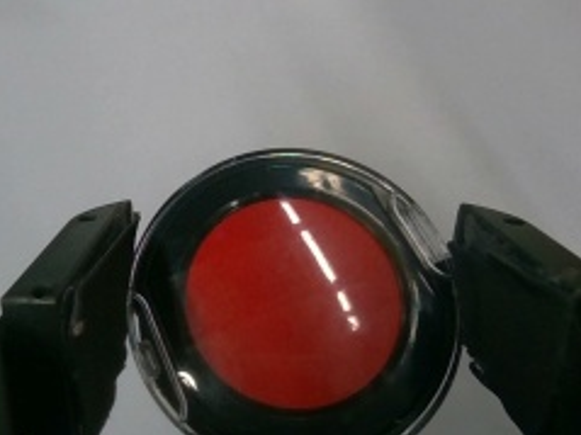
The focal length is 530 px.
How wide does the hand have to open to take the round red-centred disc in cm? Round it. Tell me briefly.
About 3cm across.
